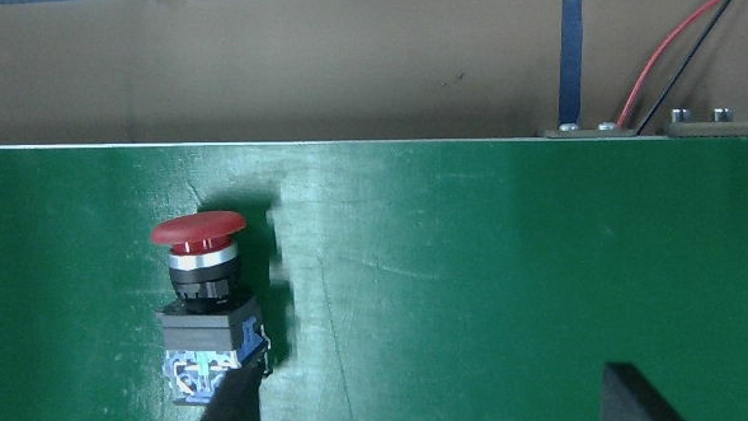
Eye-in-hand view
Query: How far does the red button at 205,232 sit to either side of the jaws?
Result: 0.089 meters to the left
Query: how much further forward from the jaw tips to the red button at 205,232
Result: 0.098 meters
